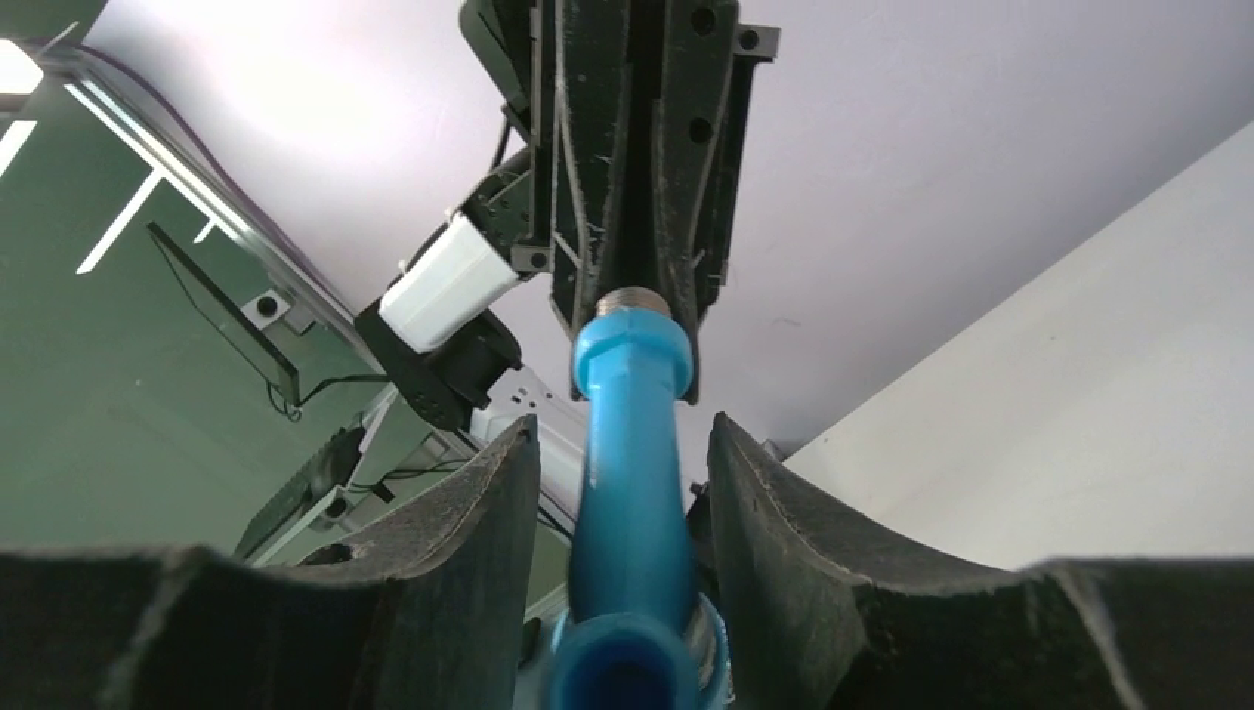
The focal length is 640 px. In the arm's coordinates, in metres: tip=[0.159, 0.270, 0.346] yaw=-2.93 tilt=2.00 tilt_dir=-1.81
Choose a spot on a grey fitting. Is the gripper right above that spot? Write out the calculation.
Grey fitting: at (633, 296)
Going straight down, the gripper lands at: (625, 427)
Error right in the picture ≈ 0.019 m
Error up in the picture ≈ 0.023 m
Picture right, in the arm's axes = (cos(yaw), sin(yaw)) = (cos(-2.93), sin(-2.93)) = (-0.978, -0.210)
Picture up, in the arm's axes = (-sin(yaw), cos(yaw)) = (0.210, -0.978)
Move = error right × picture right + error up × picture up = 0.019 × (-0.978, -0.210) + 0.023 × (0.210, -0.978) = (-0.014, -0.026) m
Goal = tip + move = (0.159, 0.270) + (-0.014, -0.026) = (0.145, 0.244) m
Distance to move = √((-0.014)² + (-0.026)²) = 0.030 m
Lined up (within 0.02 m)? 0.030 ≥ 0.02, so no
